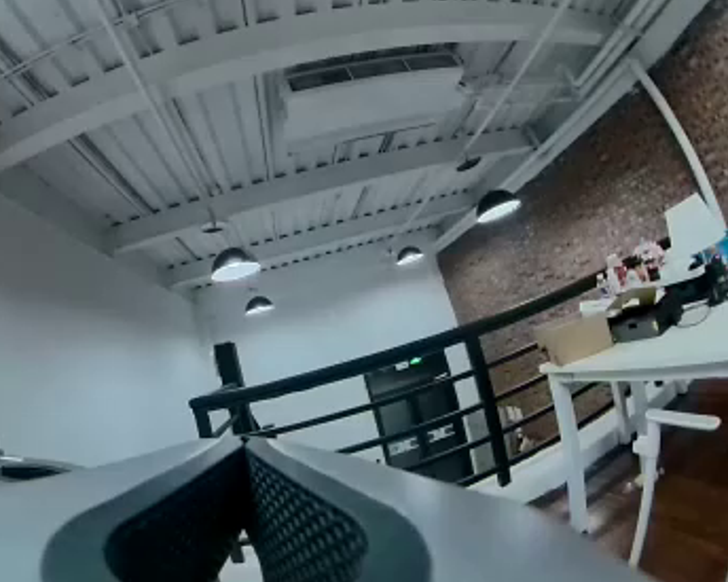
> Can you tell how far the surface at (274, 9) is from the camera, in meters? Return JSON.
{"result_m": 1.52}
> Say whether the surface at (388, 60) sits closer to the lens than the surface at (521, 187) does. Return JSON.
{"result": true}
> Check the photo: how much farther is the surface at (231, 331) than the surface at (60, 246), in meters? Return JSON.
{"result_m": 3.81}
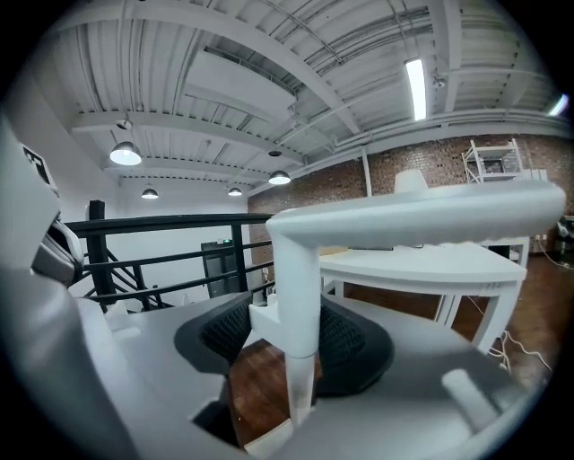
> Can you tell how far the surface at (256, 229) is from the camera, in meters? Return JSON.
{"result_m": 6.45}
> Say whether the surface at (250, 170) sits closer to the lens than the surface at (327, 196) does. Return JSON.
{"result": false}
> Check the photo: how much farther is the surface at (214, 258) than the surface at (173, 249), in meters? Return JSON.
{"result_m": 1.43}
